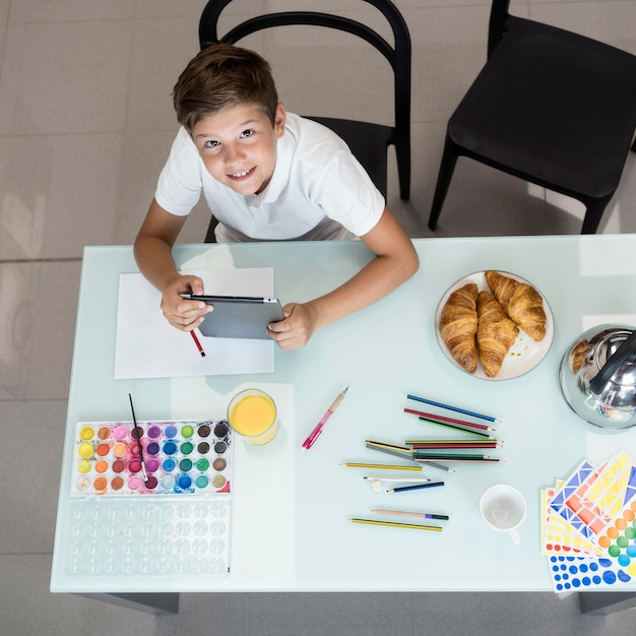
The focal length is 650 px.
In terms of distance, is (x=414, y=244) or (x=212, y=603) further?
(x=212, y=603)

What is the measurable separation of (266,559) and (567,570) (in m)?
0.47

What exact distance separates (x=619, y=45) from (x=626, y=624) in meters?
1.85

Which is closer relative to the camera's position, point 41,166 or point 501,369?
point 501,369

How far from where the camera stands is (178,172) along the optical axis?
1222 millimetres

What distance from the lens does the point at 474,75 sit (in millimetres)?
2283

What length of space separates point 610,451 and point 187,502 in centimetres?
71

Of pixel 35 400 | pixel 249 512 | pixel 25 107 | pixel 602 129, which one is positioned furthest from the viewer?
pixel 25 107

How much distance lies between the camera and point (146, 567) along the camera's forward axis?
105 cm

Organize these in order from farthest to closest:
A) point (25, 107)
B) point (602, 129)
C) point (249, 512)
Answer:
point (25, 107), point (602, 129), point (249, 512)

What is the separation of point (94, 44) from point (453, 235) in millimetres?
1531

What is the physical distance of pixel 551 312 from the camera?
3.71 ft

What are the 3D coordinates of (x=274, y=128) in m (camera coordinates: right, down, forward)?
(-0.08, -0.33, 1.13)

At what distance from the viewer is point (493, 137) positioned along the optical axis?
1.61 metres

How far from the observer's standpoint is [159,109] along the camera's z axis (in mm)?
2316

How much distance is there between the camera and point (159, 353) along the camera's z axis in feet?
3.88

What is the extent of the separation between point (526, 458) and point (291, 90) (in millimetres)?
1674

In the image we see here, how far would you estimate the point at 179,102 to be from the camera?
42.4 inches

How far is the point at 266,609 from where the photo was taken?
1.73 m

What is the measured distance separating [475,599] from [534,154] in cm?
116

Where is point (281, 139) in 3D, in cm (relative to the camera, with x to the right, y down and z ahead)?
(-6, -32, 116)

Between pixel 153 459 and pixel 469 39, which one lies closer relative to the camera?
pixel 153 459

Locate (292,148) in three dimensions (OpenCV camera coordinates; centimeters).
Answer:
(-5, -31, 116)
